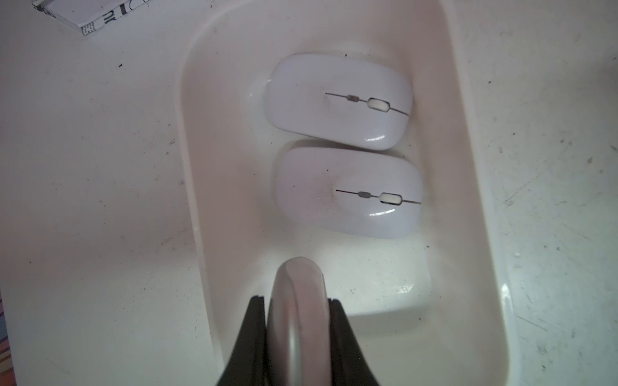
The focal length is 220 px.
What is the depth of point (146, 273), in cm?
22.0
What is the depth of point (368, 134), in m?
0.151
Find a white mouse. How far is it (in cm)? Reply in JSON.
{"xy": [335, 98], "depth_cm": 15.3}
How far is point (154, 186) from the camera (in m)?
0.217
